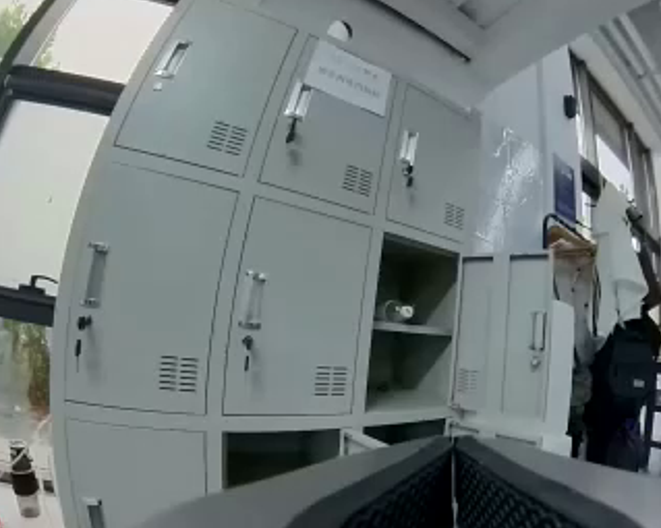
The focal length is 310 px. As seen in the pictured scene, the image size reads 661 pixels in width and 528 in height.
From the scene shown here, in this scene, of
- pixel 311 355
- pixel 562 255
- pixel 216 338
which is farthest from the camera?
pixel 562 255

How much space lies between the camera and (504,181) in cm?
100.4

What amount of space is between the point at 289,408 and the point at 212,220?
0.39 m

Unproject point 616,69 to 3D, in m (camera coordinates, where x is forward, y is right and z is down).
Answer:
(2.726, 3.614, -2.898)

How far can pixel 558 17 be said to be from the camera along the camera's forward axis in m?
1.02

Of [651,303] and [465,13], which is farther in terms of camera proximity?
[465,13]

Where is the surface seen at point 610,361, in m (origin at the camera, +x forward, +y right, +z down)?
(0.947, 1.179, 0.432)

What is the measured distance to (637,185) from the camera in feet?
10.71

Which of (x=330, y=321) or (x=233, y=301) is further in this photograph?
(x=330, y=321)

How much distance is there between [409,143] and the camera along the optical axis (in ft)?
2.61

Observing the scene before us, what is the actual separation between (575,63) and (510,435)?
459.1 cm

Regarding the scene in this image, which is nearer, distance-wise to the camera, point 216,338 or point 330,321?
point 216,338

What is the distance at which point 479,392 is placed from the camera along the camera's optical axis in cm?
69.1

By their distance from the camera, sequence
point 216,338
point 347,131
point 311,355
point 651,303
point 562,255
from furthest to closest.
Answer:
point 562,255 > point 651,303 > point 347,131 > point 311,355 > point 216,338

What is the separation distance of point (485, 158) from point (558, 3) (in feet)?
3.35

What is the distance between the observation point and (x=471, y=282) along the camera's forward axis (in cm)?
77.7

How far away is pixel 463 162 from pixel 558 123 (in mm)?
1856

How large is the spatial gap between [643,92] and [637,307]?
16.248 ft

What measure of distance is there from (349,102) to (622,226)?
1.33m

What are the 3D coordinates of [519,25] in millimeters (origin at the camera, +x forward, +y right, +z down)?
(1240, 874, -1316)

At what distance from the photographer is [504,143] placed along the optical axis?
103.2 centimetres

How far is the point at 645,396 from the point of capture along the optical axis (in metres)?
0.82

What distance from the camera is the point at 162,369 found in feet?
1.84
